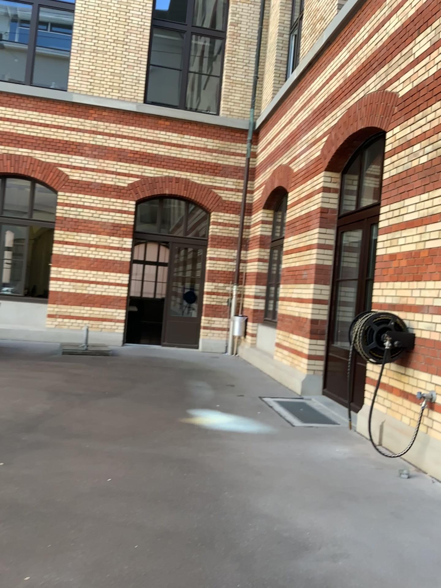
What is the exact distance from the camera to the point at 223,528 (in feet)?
9.20

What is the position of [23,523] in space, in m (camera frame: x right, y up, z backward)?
(-1.10, -1.28, -2.72)

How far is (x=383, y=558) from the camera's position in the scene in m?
2.59

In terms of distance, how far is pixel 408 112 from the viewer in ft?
15.5

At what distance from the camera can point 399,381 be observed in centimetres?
453

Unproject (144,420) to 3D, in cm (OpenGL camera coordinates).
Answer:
(-76, -127, -486)

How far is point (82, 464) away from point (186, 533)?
48.6 inches

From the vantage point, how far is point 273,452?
418 centimetres

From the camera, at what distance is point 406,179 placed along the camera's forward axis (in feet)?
15.2

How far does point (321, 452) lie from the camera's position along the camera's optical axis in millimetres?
4254

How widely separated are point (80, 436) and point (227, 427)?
1424 millimetres

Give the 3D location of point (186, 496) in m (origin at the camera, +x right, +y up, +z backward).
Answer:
(-0.23, -1.32, -3.19)

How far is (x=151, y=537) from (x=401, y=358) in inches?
113

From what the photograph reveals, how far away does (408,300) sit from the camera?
4504 mm

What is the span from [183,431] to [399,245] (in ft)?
8.80

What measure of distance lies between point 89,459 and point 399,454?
258 cm

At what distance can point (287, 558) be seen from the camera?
2545mm
